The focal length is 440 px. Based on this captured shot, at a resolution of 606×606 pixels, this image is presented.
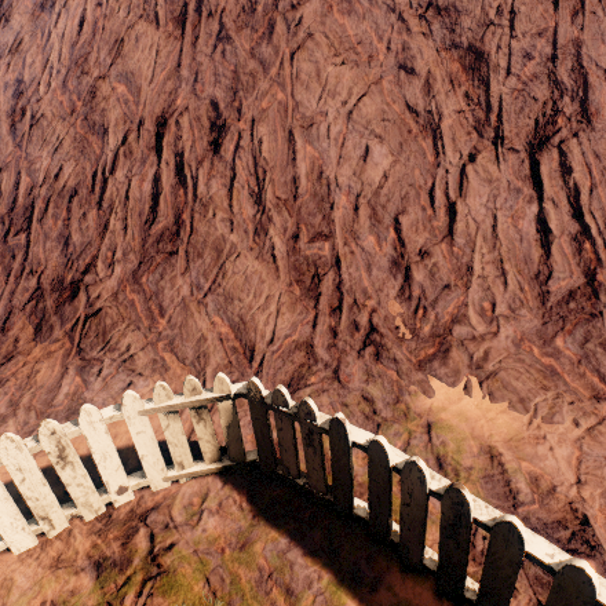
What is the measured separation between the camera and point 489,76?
4535mm

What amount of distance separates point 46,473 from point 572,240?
522cm

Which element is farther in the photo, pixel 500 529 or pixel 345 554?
pixel 345 554

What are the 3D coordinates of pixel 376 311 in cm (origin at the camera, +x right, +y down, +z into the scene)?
(73, 7, 448)

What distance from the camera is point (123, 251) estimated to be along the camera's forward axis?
5.21m

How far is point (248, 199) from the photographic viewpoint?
487 centimetres

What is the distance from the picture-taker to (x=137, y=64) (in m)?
5.63

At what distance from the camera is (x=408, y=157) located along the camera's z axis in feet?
15.2

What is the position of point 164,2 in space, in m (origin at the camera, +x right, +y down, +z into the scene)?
(-1.87, -4.07, 5.54)

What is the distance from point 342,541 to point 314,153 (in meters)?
3.63

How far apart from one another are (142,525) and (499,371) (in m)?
3.19

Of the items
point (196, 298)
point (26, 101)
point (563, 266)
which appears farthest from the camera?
point (26, 101)

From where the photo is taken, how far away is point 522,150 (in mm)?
4426

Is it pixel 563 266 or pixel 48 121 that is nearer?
pixel 563 266

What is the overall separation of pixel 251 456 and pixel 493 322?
2.50m

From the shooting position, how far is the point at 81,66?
6.11 meters

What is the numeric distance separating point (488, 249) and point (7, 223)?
6243mm

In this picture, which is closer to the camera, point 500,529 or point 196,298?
point 500,529

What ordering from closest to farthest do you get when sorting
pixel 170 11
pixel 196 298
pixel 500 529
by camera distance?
pixel 500 529 < pixel 196 298 < pixel 170 11

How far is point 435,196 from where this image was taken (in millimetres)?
4581

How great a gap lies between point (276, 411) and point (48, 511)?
5.94 ft

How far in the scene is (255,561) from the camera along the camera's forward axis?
3115mm

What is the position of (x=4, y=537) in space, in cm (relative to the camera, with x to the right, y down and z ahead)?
(-209, 162, 314)
